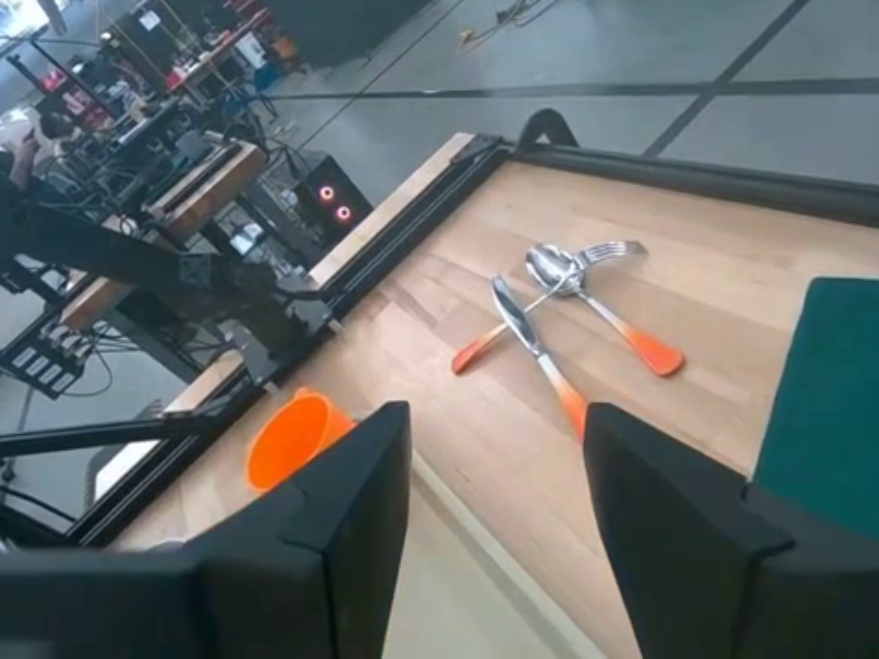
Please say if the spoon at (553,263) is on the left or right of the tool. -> Pretty sure it's right.
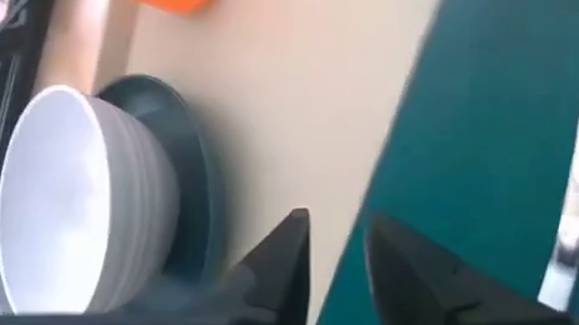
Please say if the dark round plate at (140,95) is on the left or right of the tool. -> Pretty sure it's left.
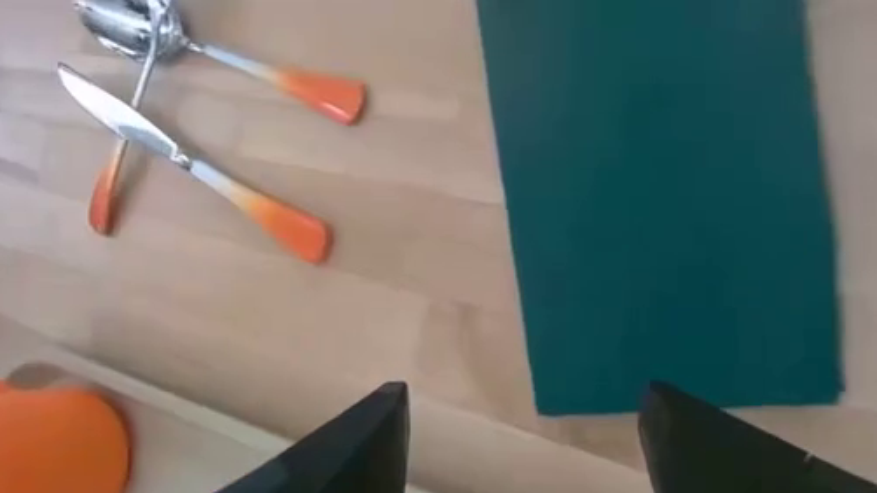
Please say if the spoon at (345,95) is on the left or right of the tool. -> Pretty sure it's left.
